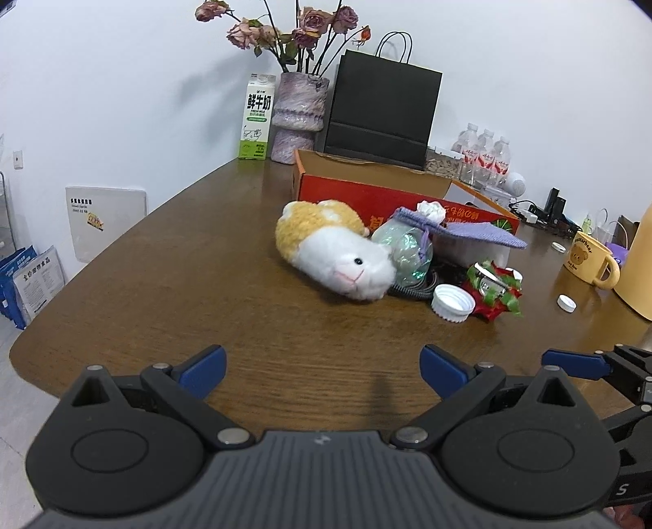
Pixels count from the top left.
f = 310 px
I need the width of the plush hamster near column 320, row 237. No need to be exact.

11 centimetres

